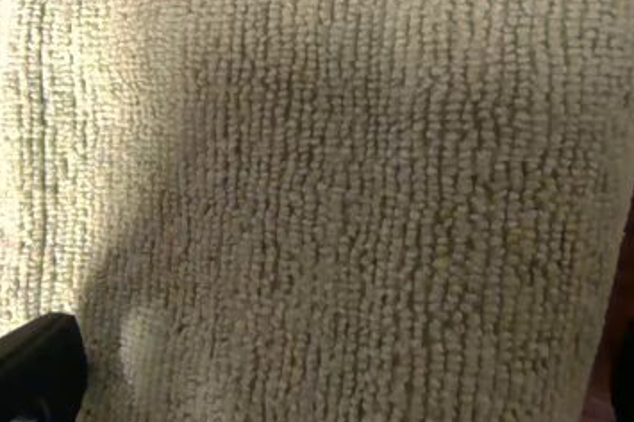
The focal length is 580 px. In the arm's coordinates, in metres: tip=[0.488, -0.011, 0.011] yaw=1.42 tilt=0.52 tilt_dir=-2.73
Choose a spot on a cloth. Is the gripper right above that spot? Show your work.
Cloth: pixel (213, 83)
Where the gripper would land: (336, 345)
Error right in the image ≈ -0.020 m
Error up in the image ≈ 0.043 m
Image right, in the arm's axes = (cos(yaw), sin(yaw)) = (cos(1.42), sin(1.42)) = (0.150, 0.989)
Image up, in the arm's axes = (-sin(yaw), cos(yaw)) = (-0.989, 0.150)
Move = error right × image right + error up × image up = -0.020 × (0.150, 0.989) + 0.043 × (-0.989, 0.150) = (-0.046, -0.013) m
New position = tip + move = (0.488, -0.011) + (-0.046, -0.013) = (0.442, -0.024) m
Length of the move = √((-0.046)² + (-0.013)²) = 0.048 m
Lined up (within 0.02 m)? 0.048 ≥ 0.02, so no
